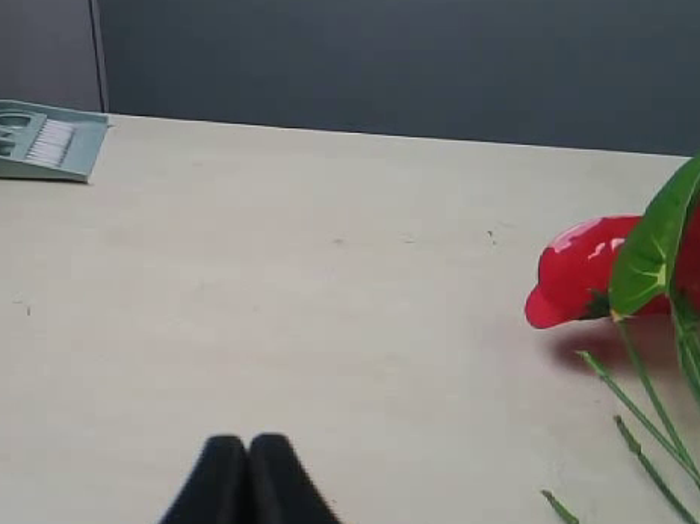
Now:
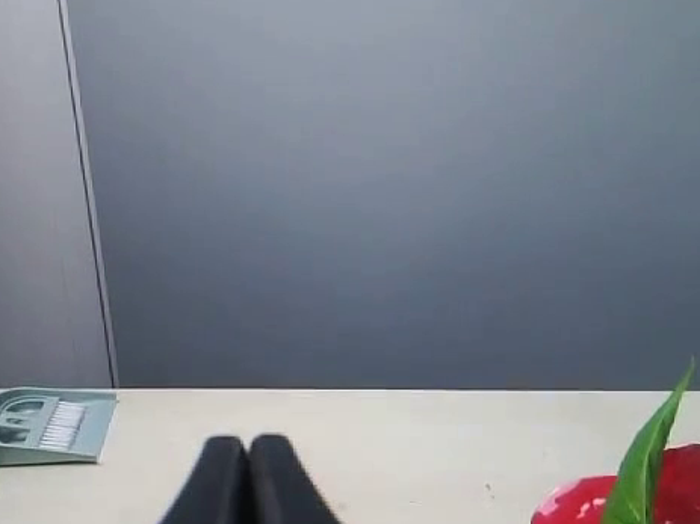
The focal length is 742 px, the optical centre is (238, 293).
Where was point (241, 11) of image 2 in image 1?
out of view
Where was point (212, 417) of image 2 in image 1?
[208, 151]
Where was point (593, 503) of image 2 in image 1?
[610, 243]
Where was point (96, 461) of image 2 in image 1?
[86, 181]
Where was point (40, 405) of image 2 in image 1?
[26, 121]
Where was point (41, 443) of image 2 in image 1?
[28, 157]
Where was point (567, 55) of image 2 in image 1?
out of view
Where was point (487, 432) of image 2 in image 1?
[497, 183]
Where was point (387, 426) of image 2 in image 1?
[394, 170]
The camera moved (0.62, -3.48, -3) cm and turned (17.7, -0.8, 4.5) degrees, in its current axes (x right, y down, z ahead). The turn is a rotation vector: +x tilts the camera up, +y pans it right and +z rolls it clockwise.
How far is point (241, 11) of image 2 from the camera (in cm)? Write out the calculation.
Match in image 1: out of view, so can't triangulate
Estimated depth ≈ 85.2 cm
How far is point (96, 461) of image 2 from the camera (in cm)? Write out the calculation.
Match in image 1: (86, 181)
Lens distortion: small
Corrected for the turn = (86, 181) rotated by (-17.7, 0.8, -4.5) degrees = (97, 424)
Parallax in y = 424 − 461 = -37 px
Pixels from centre = 424 − 293 = 131 px
Depth = (focal length × move down − pixels from centre × move ahead) / parallax = (742 × (-3.48) − 131 × (-3)) / (-37) = (-2582.16 − (-393)) / (-37) = -2189.16 / (-37) = 59.2 cm
